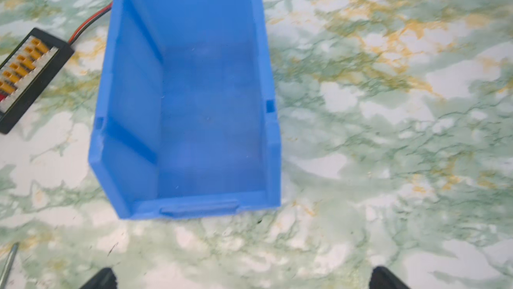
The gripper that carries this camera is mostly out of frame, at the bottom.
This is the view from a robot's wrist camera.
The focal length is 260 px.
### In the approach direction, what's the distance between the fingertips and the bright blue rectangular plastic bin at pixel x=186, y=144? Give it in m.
Approx. 0.220 m.

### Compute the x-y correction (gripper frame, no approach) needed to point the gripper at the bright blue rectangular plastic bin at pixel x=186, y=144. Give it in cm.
The gripper should go 5.1 cm to the left and 6.4 cm down.

